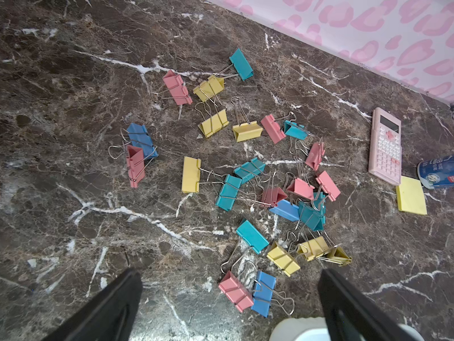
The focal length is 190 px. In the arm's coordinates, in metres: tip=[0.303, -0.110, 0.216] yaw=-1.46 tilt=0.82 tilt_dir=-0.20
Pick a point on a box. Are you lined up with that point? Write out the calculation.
Box: pixel (296, 330)
Where the gripper would land if lowered straight down: (187, 249)
Offset right in the picture ≈ 0.163 m
Offset up in the picture ≈ -0.109 m
Picture right, in the arm's axes = (cos(yaw), sin(yaw)) = (cos(-1.46), sin(-1.46)) = (0.111, -0.994)
Picture up, in the arm's axes = (-sin(yaw), cos(yaw)) = (0.994, 0.111)
Move = offset right × picture right + offset up × picture up = 0.163 × (0.111, -0.994) + (-0.109) × (0.994, 0.111) = (-0.090, -0.174) m
New position = tip + move = (0.303, -0.110) + (-0.090, -0.174) = (0.213, -0.284) m
Distance to move = √((-0.090)² + (-0.174)²) = 0.196 m
Lined up (within 0.02 m)? 0.196 ≥ 0.02, so no
